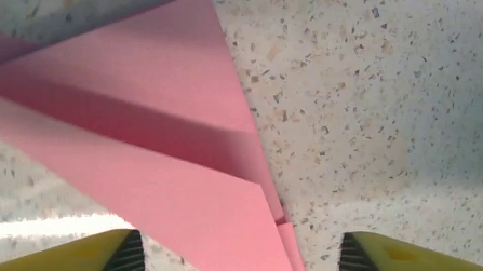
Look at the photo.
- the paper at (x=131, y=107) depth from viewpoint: 13.9 centimetres.
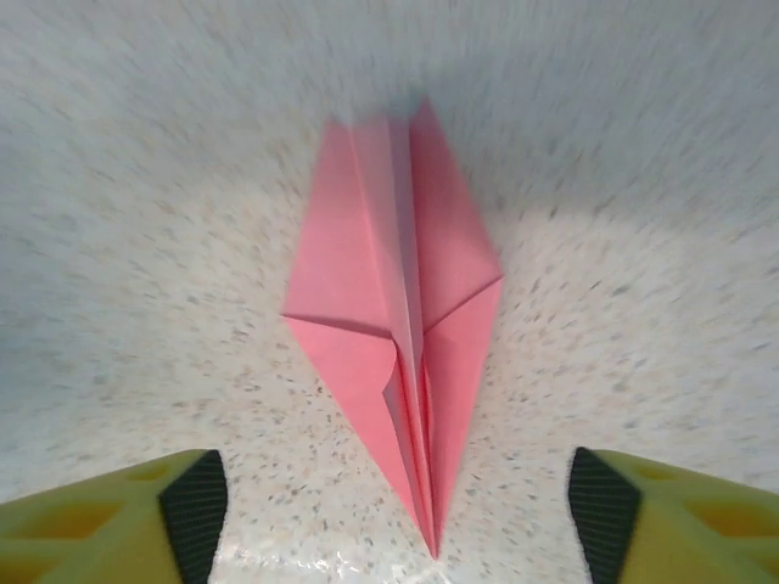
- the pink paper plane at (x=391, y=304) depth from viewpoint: 21.7 centimetres.
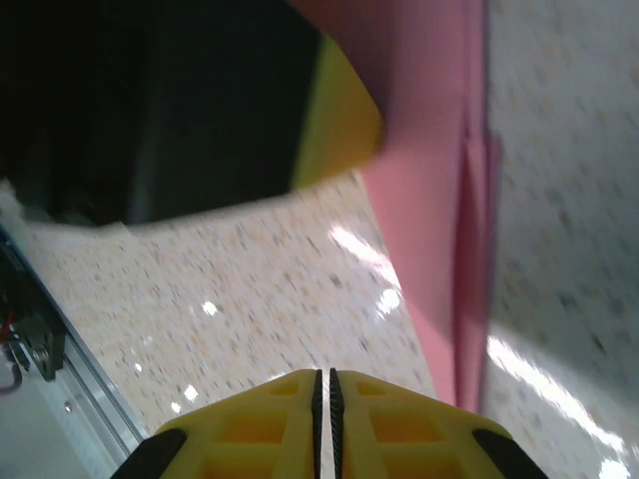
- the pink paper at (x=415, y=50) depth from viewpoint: 10.8 centimetres.
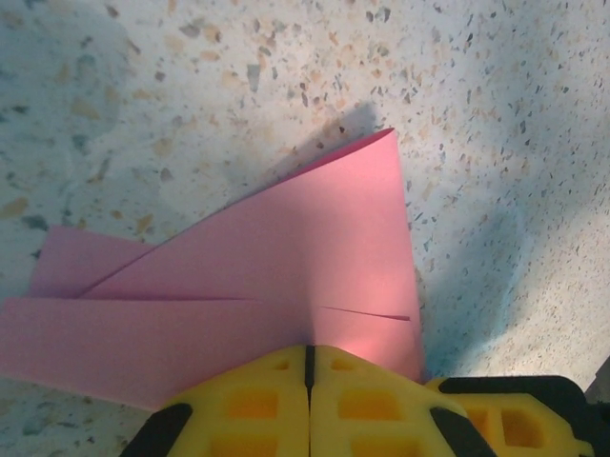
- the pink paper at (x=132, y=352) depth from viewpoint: 6.5 centimetres.
